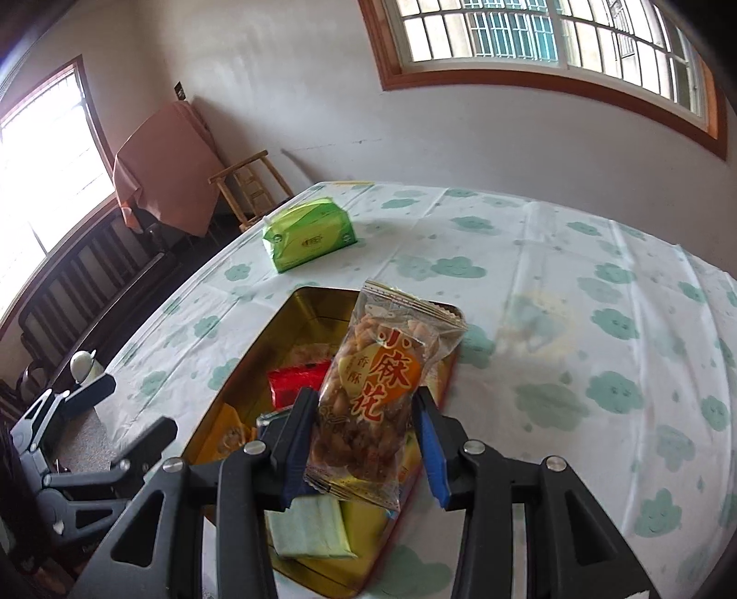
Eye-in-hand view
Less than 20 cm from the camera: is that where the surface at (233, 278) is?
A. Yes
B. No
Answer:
B. No
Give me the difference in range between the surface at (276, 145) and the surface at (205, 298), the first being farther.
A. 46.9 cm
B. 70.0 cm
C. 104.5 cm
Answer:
C. 104.5 cm
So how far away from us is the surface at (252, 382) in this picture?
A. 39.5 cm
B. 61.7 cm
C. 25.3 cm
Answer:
C. 25.3 cm
